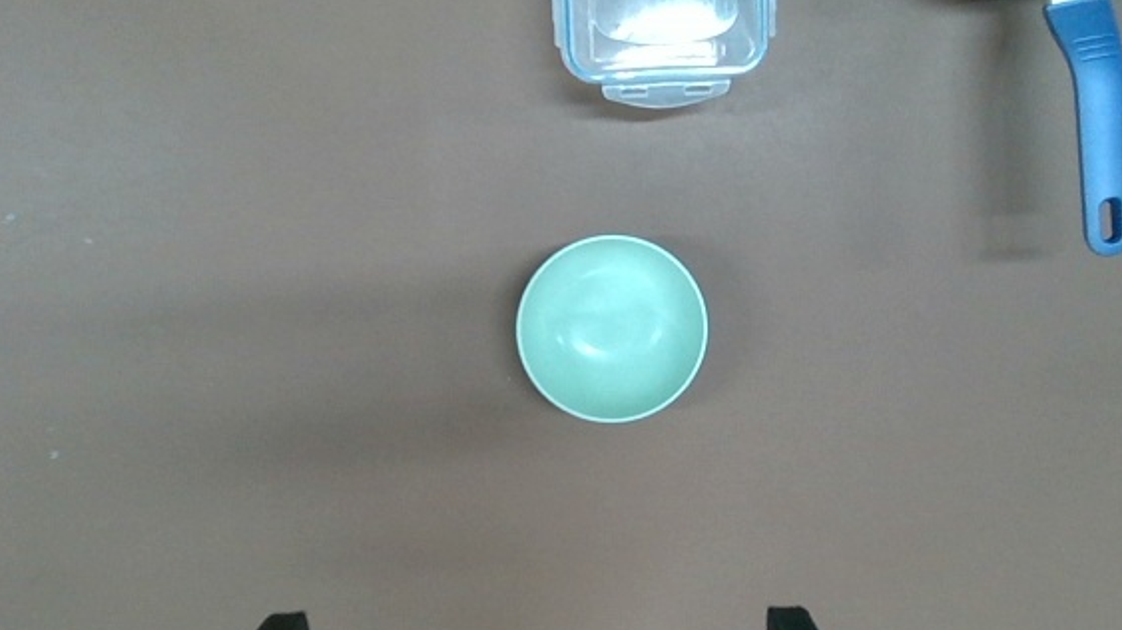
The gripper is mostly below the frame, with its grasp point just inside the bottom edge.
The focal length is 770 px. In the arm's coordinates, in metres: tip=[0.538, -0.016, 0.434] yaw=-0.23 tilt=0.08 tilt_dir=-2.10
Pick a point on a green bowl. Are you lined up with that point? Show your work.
Green bowl: pixel (610, 323)
Spot straight below the gripper: (583, 315)
Gap right in the image ≈ 0.020 m
Gap up in the image ≈ -0.008 m
Image right, in the arm's axes = (cos(yaw), sin(yaw)) = (cos(-0.23), sin(-0.23)) = (0.974, -0.228)
Image up, in the arm's axes = (-sin(yaw), cos(yaw)) = (0.228, 0.974)
Move = gap right × image right + gap up × image up = 0.020 × (0.974, -0.228) + (-0.008) × (0.228, 0.974) = (0.018, -0.012) m
Target = tip + move = (0.538, -0.016) + (0.018, -0.012) = (0.556, -0.028) m
Distance to move = √(0.018² + (-0.012)²) = 0.022 m
Lined up (within 0.02 m)? 0.022 ≥ 0.02, so no
